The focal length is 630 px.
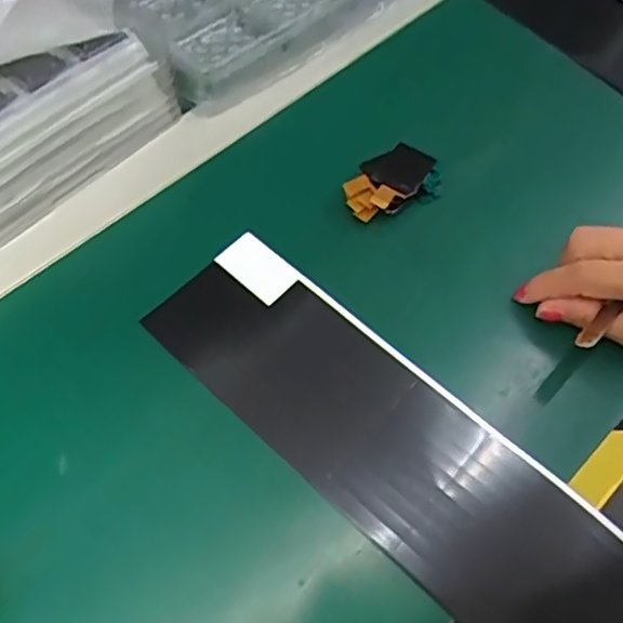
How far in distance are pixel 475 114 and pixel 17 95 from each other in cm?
40.7

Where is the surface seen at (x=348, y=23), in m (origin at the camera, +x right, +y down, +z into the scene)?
(0.028, -0.220, 0.484)

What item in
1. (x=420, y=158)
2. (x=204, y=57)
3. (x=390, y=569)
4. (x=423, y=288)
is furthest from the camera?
(x=423, y=288)

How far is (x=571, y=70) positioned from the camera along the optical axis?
0.47 meters

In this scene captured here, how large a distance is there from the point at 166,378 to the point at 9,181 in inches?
5.67

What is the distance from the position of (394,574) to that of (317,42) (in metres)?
0.37

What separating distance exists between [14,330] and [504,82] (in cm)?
43.5

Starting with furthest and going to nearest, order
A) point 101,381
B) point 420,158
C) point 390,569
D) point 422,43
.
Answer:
point 422,43 > point 420,158 > point 101,381 > point 390,569

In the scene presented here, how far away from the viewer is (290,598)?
286 mm

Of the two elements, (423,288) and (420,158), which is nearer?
(420,158)

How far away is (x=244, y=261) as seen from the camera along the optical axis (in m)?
0.37

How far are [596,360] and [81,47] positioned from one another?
1.127 ft

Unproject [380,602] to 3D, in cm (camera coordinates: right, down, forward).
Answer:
(3.1, 13.0, 28.3)

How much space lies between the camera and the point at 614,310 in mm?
332

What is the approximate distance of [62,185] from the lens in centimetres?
39.0

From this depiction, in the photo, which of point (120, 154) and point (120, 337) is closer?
point (120, 337)

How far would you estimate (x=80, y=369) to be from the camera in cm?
34.7

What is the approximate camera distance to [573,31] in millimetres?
656

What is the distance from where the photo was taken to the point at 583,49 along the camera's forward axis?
2.223 feet

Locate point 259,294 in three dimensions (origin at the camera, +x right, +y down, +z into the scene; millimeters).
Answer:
(-30, -10, 364)

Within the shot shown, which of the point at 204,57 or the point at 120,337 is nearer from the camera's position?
the point at 120,337

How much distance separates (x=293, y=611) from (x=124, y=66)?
31.4 cm

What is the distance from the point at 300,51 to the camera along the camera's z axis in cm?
46.2
